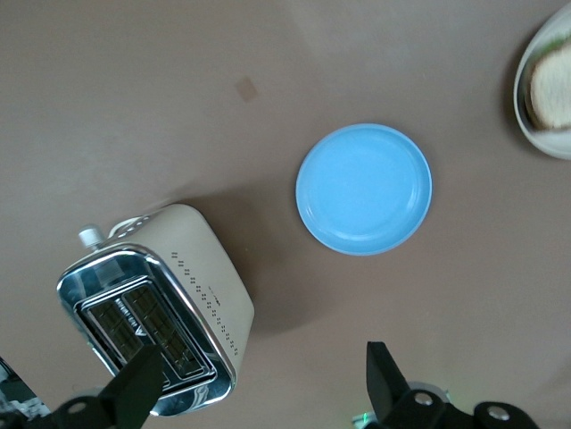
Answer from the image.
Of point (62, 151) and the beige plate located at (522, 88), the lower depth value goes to the beige plate located at (522, 88).
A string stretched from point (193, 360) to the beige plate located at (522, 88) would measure 56.8 cm.
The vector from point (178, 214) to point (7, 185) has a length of 31.3 cm.
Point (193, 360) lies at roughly 44.5 cm from the camera.
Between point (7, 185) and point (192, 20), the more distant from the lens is point (7, 185).
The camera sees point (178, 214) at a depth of 50.1 cm.
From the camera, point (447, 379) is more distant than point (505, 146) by 14.3 cm.
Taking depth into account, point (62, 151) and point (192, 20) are 28.8 cm apart.
